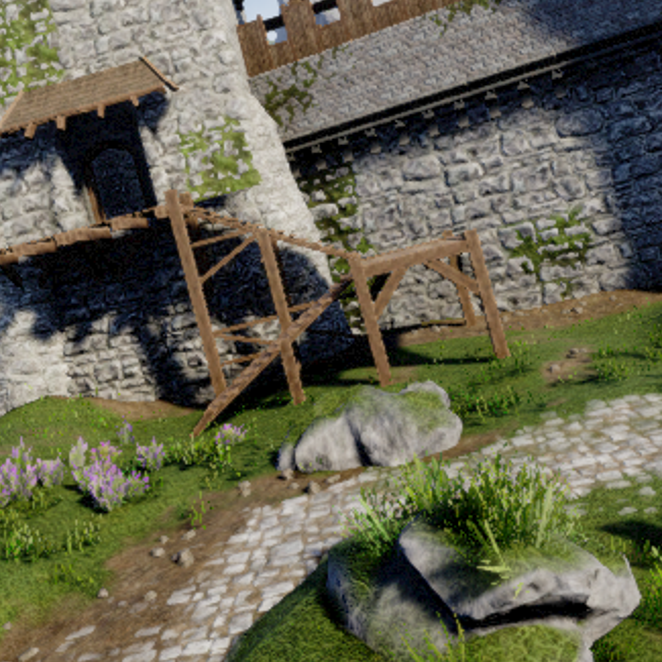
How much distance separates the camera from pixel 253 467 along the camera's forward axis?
46.6 ft

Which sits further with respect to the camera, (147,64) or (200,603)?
(147,64)

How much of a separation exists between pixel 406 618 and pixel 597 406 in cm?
743

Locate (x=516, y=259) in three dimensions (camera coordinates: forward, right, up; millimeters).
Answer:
(21258, 5915, 2435)

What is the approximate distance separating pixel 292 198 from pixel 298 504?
11.5m

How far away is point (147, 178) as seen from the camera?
2097 centimetres

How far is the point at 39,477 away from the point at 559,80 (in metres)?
17.9

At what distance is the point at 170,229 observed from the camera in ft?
67.6

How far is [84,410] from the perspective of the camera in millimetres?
19624

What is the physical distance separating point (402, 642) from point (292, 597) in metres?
2.13

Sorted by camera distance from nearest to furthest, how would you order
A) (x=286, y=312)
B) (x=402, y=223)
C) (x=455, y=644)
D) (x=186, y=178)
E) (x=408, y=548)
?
(x=455, y=644) → (x=408, y=548) → (x=286, y=312) → (x=186, y=178) → (x=402, y=223)

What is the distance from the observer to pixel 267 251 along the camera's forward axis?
60.8ft

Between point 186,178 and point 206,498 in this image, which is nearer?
point 206,498

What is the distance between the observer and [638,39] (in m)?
18.5

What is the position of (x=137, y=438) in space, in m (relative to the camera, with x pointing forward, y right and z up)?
(18.53, -5.43, -2.87)

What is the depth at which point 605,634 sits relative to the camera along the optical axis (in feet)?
22.7

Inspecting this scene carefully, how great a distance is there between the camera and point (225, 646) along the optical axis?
323 inches

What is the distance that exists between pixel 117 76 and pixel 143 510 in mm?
13601

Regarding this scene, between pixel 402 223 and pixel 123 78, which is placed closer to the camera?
pixel 123 78

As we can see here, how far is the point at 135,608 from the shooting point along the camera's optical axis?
968cm

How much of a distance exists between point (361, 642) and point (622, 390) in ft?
27.2

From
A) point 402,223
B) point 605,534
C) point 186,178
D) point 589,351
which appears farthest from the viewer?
point 402,223

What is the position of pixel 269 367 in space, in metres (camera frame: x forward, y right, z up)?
(20.29, -1.92, -0.98)
